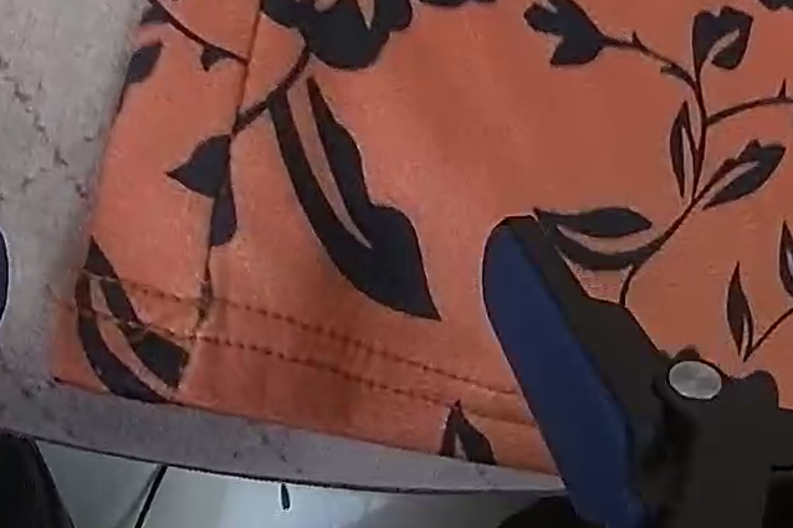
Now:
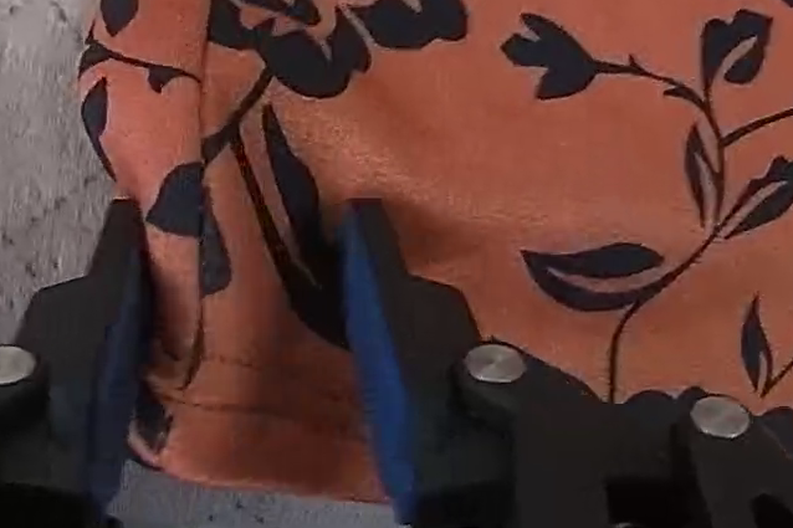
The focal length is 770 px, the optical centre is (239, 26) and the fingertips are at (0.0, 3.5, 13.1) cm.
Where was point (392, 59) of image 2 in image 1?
[431, 15]
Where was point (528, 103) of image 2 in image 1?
[545, 67]
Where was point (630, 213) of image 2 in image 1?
[624, 178]
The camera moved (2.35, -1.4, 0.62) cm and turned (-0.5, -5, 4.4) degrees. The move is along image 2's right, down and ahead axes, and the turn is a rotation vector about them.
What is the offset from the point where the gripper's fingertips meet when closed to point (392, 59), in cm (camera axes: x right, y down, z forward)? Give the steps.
Match in image 1: (431, 15)
Lens distortion: small
Corrected for the turn = (431, 15) rotated by (0.5, 5, -4.4) degrees = (502, -10)
Disparity in x = 502 - 392 = 110 px
Pixels from centre = 502 - 239 = 263 px
Depth = (focal length · move right - pixels from centre · move ahead) / disparity = (770 · 2.35 - 263 · 0.62) / 110 = (1809.5 - 163.06) / 110 = 1646.44 / 110 = 15.0 cm
Right of the camera = (x - centre x) · depth / focal length = (392 - 239) · 15.0 / 770 = 3.0 cm
Down from the camera = (y - centre y) · depth / focal length = (59 - 26) · 15.0 / 770 = 0.6 cm
From the fingertips = (right, down, depth) - fingertips = (3.0, 0.6, 15.0) - (0.0, 3.5, 13.1) = (3.0, -2.9, 1.9) cm
Between the fingers? no
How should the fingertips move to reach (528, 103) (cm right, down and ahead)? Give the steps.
Match in image 1: (545, 67)
Lens distortion: large, but it has little effect on this depth
Corrected for the turn = (545, 67) rotated by (0.5, 5, -4.4) degrees = (628, 35)
Disparity in x = 628 - 528 = 100 px
Pixels from centre = 628 - 239 = 389 px
Depth = (focal length · move right - pixels from centre · move ahead) / disparity = (770 · 2.35 - 389 · 0.62) / 100 = (1809.5 - 241.18) / 100 = 1568.32 / 100 = 15.7 cm
Right of the camera ≈ 6.2 cm
Down from the camera ≈ 1.7 cm
From the fingertips = (right, down, depth) - fingertips = (6.2, 1.7, 15.7) - (0.0, 3.5, 13.1) = (6.2, -1.8, 2.6) cm
Between the fingers? no
